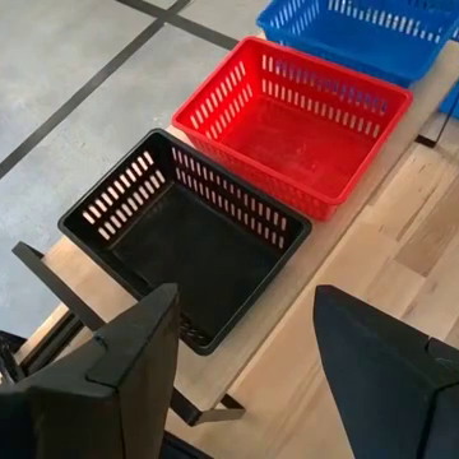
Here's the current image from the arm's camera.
- relative position of the red basket at 288,116 wrt fingertips in gripper coords
(A) 5 centimeters to the right, 3 centimeters down and 30 centimeters forward
(B) 5 centimeters to the right, 3 centimeters up and 30 centimeters forward
(C) 5 centimeters to the left, 3 centimeters up and 30 centimeters forward
(D) 5 centimeters to the left, 3 centimeters down and 30 centimeters forward
- (B) 5 centimeters to the right, 3 centimeters up and 30 centimeters forward
- Would the gripper still be short of the black basket at 172,223 after advancing 54 centimeters in the direction it points?
(A) Yes
(B) No
- (B) No
- Give me the side offset to the black basket at 172,223, measured from the fingertips.
(A) 5 centimeters to the left
(B) 5 centimeters to the right
- (A) 5 centimeters to the left
